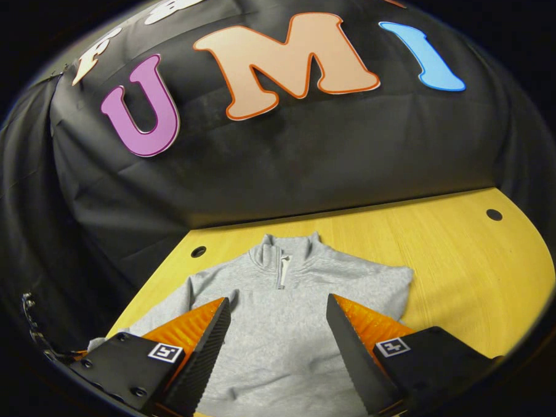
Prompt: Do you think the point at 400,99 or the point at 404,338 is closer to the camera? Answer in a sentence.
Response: In the comparison between the point at 400,99 and the point at 404,338, the closer to the camera is the point at 404,338.

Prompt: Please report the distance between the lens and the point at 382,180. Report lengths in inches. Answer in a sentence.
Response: From the viewpoint of this photo, the point at 382,180 is 17.6 in away.

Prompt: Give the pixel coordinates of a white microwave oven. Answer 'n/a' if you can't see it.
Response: n/a

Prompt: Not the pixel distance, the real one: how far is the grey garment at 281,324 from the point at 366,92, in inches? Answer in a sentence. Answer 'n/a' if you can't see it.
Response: As the crow flies, the grey garment at 281,324 to the point at 366,92 is 21.4 in.

